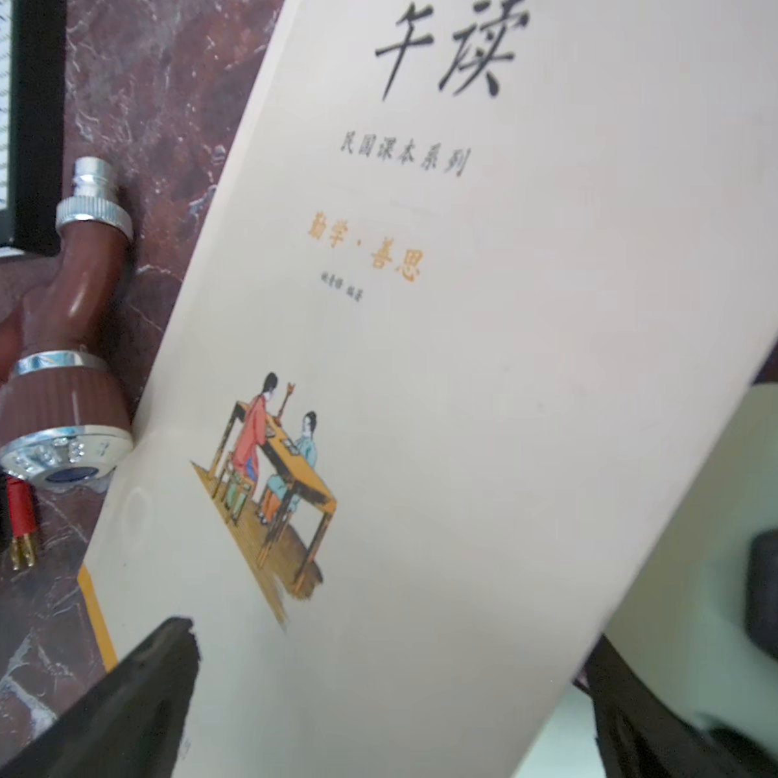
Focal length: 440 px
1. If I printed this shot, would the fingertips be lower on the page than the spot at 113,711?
no
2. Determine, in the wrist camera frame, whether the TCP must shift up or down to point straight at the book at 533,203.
up
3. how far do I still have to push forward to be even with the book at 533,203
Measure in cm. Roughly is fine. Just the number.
4
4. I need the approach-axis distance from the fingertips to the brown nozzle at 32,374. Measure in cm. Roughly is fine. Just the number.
7
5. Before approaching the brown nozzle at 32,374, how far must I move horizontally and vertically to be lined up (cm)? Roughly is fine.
left 12 / up 2
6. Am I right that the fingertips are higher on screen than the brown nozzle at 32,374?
no
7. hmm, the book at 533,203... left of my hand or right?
right
